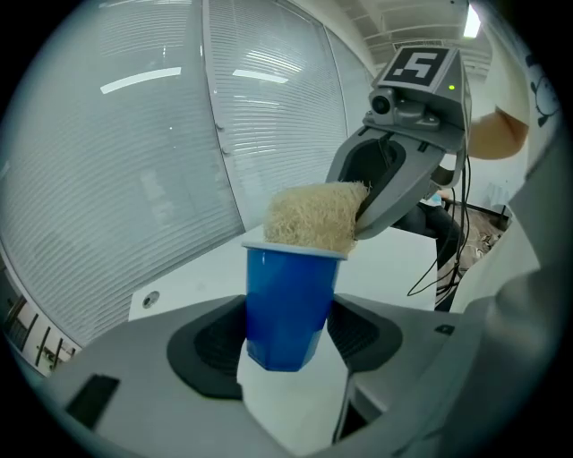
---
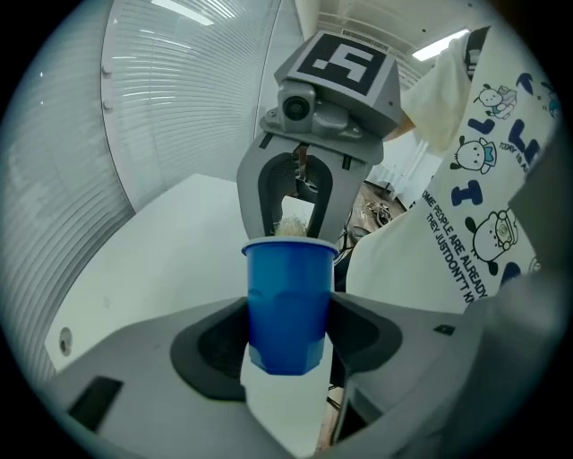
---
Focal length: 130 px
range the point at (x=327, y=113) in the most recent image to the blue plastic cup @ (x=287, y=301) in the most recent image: 12 centimetres
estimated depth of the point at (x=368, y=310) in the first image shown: 7 centimetres
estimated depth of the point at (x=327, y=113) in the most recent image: 7 centimetres
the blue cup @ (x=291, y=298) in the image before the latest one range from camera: 8 centimetres
